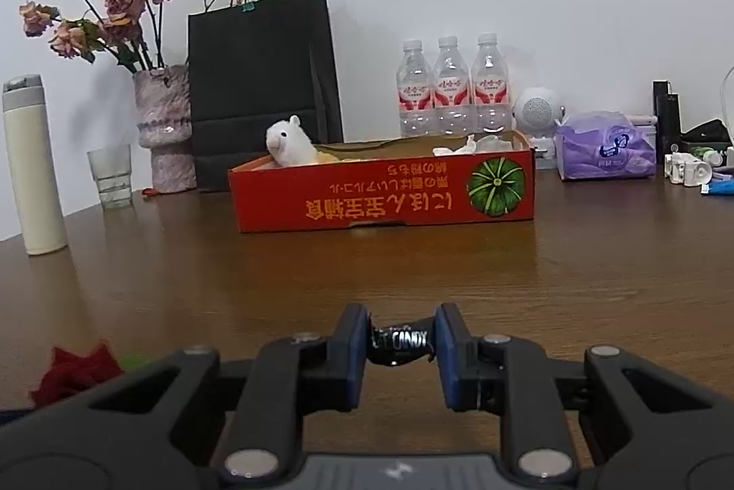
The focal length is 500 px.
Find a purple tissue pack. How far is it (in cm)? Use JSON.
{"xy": [595, 143], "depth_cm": 64.3}
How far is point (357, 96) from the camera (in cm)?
87.5
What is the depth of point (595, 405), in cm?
8.0
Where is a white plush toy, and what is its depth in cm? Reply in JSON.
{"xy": [290, 146], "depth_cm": 61.8}
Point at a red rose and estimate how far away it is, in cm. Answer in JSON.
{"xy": [72, 373], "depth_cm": 15.9}
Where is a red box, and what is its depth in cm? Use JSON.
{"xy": [379, 182], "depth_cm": 49.4}
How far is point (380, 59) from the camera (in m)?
0.853
